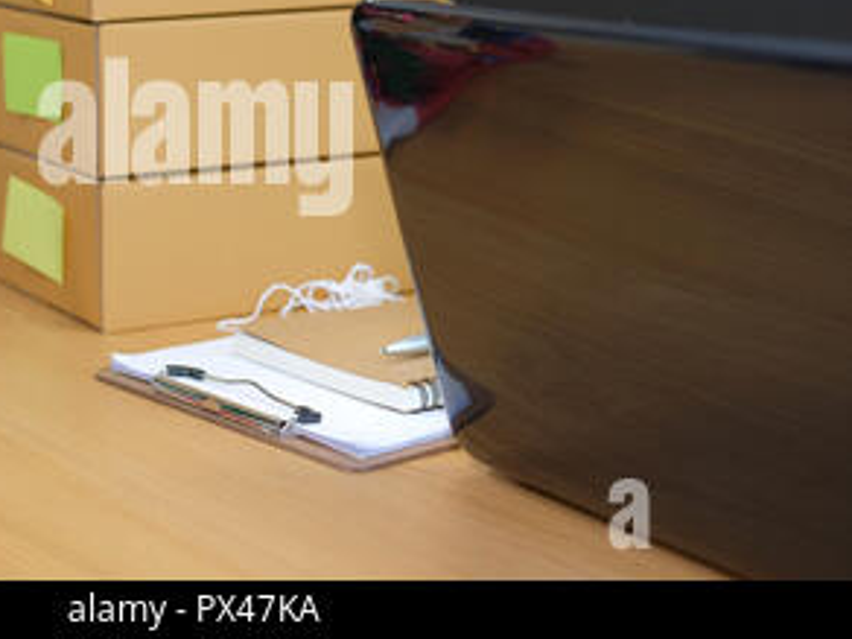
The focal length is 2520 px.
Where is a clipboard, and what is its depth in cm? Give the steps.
Location: (275, 439)
Endpoints: (97, 377), (450, 447)
Apparent span = √((450 - 97)² + (447 - 377)²) = 360 px
Real span ≈ 15.6 cm
Depth = focal length × real span / apparent span = 2520 × 15.6 / 360 = 109.2 cm
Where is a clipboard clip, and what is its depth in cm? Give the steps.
Location: (261, 389)
Endpoints: (164, 369), (319, 421)
Apparent span = √((319 - 164)² + (421 - 369)²) = 163 px
Real span ≈ 7.2 cm
Depth = focal length × real span / apparent span = 2520 × 7.2 / 163 = 111.3 cm
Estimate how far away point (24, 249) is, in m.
1.352
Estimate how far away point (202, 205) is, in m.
1.304
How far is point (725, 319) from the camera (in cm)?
89.9
